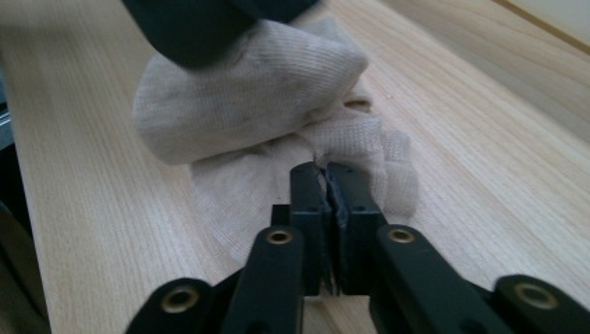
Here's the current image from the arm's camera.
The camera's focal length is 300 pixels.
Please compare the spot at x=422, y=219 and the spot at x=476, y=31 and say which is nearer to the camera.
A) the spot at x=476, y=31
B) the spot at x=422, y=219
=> B
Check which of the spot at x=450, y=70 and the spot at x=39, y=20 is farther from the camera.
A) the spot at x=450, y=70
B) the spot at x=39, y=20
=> B
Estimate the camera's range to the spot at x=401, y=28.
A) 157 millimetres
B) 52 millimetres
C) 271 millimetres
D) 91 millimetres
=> A
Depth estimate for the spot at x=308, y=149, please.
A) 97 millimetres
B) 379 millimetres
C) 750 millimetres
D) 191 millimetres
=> A
